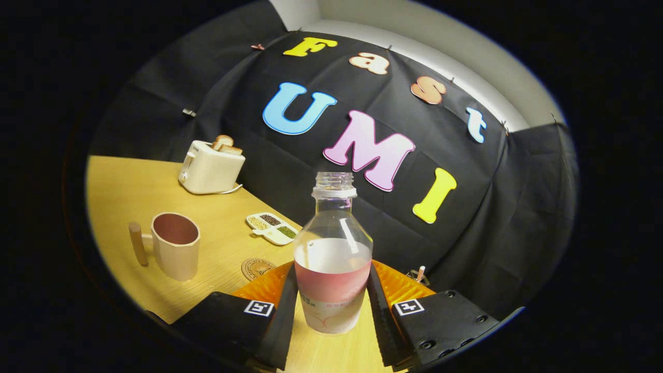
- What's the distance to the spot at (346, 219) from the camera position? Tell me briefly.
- 4.4 inches from the camera.
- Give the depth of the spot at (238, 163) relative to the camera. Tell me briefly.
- Approximately 21.1 inches.
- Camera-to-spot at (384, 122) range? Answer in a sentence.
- That's 27.6 inches.
